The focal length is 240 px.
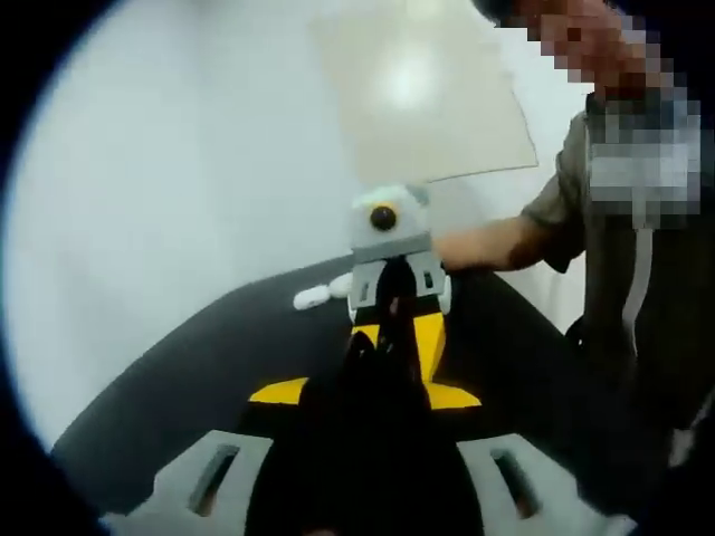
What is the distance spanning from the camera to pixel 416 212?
0.681ft

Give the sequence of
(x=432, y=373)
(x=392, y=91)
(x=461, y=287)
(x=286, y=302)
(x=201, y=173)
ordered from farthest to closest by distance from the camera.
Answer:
(x=201, y=173) → (x=392, y=91) → (x=286, y=302) → (x=461, y=287) → (x=432, y=373)

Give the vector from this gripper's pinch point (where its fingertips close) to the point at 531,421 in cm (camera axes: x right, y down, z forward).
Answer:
(8.9, 2.7, -4.0)

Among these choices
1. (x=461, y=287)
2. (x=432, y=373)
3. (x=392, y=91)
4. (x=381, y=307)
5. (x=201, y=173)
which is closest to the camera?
(x=432, y=373)

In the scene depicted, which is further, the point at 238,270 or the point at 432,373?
the point at 238,270

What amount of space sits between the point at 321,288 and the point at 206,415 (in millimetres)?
257

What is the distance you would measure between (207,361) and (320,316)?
17.3 cm

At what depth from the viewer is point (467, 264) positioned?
0.308m

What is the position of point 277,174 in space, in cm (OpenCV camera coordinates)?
(-26.9, -30.5, 63.7)

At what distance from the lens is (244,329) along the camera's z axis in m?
0.331

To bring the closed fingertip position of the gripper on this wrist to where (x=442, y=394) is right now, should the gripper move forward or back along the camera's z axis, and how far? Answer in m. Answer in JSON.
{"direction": "back", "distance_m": 0.036}

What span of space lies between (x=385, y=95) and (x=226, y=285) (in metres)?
0.798

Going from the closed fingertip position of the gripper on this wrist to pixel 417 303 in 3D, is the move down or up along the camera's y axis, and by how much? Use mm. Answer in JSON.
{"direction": "up", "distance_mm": 30}

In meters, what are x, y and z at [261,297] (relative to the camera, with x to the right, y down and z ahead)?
(-0.236, 0.050, 0.499)

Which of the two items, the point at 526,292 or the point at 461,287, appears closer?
the point at 461,287

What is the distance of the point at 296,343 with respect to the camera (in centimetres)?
24.8

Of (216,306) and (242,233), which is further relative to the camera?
(242,233)

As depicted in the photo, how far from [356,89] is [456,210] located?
47.5 centimetres

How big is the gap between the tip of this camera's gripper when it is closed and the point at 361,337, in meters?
0.037

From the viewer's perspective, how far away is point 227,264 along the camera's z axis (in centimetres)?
73.2

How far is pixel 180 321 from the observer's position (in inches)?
19.35

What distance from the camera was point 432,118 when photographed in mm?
563

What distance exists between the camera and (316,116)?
57.6 cm

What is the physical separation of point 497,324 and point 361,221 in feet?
0.500

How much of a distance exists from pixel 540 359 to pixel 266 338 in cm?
29.5

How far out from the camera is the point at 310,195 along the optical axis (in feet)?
2.151

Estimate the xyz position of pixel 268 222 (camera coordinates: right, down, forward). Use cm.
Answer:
(-30.5, -16.5, 68.5)
